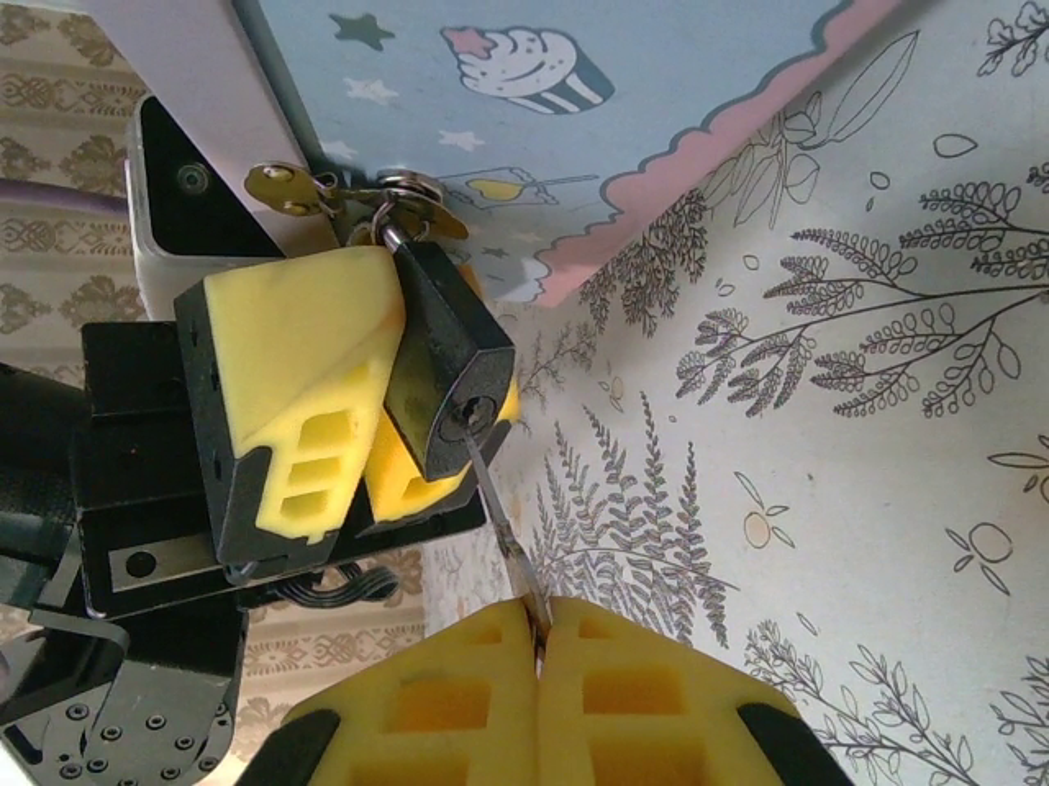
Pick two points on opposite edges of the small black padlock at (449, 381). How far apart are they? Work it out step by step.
Real span ≈ 3.7 cm
Endpoints: (444, 476), (456, 269)
Apparent span = sqrt((456 - 444)^2 + (476 - 269)^2) = 207 px
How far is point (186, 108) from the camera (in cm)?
8.2
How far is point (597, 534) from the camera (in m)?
0.219
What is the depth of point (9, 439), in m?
0.189
